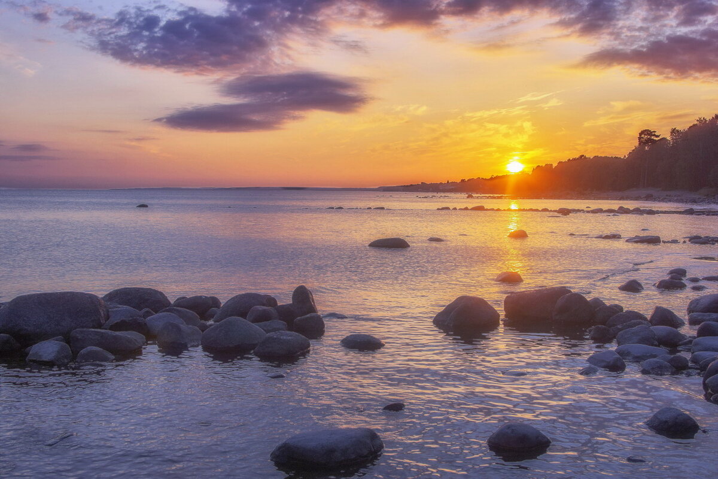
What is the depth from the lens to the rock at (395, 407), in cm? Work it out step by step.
Opposite edges: (383, 406), (405, 407)
True size across the line of sight ≈ 34.6 cm
Size in pixels = √((405 − 383)² + (407 − 406)²) = 22 px
Focal length ≈ 560 px
Distance from the camera = focal length × true size / size in pixels = 560 × 34.6 / 22 = 880.7 cm
